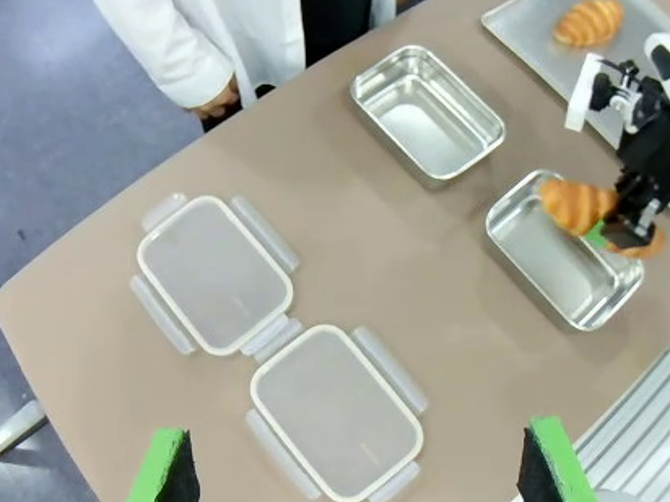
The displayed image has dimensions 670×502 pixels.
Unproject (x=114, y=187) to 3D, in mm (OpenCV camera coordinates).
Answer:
(-680, -199, 1731)

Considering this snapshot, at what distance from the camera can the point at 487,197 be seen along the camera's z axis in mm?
730

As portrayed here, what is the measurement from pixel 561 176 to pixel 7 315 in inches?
28.62

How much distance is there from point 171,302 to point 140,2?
354 millimetres

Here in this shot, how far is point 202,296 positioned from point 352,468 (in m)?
0.27

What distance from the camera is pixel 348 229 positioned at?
0.72 m

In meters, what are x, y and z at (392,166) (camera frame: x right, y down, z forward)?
(0.073, -0.108, 0.746)

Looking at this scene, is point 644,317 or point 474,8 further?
point 474,8

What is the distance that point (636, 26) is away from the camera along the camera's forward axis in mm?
836

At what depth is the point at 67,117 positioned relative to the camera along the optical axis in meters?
1.83

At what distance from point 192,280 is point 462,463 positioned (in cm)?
38.0

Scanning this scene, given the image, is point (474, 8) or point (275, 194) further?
point (474, 8)

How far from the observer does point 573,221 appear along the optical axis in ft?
1.76

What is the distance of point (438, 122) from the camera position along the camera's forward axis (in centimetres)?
76.6

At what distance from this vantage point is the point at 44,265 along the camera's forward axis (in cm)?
71.0

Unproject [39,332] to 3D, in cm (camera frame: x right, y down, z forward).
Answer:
(-37.5, 9.9, 68.0)

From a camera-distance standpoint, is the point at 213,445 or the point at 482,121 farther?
the point at 482,121

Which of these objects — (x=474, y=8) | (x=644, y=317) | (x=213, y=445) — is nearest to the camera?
(x=213, y=445)

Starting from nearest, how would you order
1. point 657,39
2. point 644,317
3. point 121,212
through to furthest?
point 657,39 < point 644,317 < point 121,212

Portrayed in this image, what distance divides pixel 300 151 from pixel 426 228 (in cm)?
19.1

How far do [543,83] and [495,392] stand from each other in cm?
44.6

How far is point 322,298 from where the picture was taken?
0.69 metres

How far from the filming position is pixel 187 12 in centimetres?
68.7
